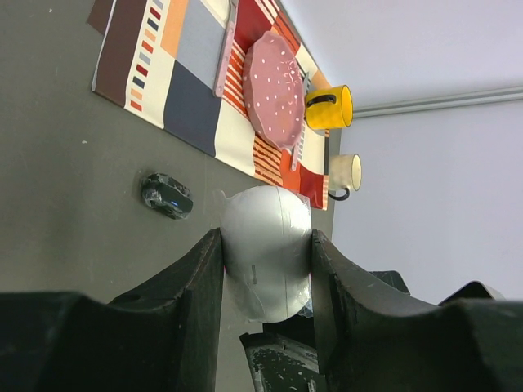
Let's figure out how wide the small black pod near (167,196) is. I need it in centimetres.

3.8 centimetres

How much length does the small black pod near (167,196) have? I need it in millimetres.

63 millimetres

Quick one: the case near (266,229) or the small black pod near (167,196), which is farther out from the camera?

the small black pod

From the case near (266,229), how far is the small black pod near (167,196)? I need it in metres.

0.227 metres

